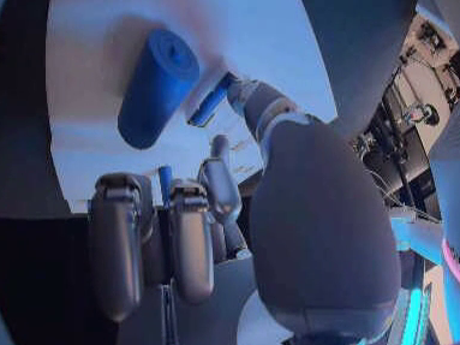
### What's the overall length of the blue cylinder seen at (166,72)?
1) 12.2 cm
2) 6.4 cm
2) 6.4 cm

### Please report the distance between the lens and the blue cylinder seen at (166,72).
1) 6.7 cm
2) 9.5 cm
1) 6.7 cm

